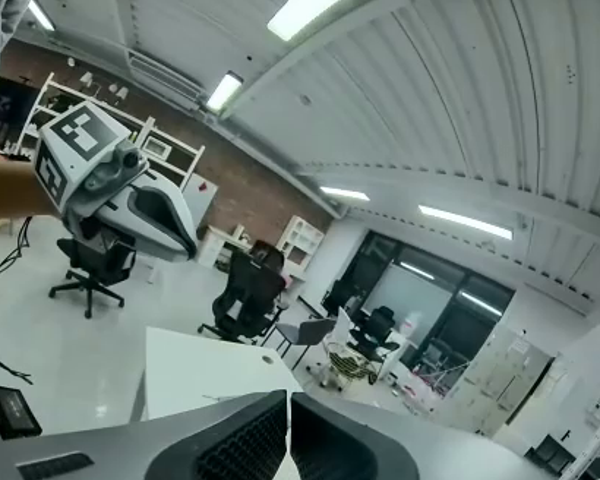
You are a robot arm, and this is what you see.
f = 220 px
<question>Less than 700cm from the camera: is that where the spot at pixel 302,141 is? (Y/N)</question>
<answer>Y.</answer>
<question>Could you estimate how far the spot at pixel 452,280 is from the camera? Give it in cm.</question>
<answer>~365.9cm.</answer>
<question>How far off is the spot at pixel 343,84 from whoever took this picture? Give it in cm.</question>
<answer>~209.5cm.</answer>
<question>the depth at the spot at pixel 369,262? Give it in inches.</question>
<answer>~202.0in.</answer>
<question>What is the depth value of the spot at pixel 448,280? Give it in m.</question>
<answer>~3.720m.</answer>
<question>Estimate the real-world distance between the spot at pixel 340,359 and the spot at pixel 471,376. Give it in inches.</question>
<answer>~83.2in.</answer>
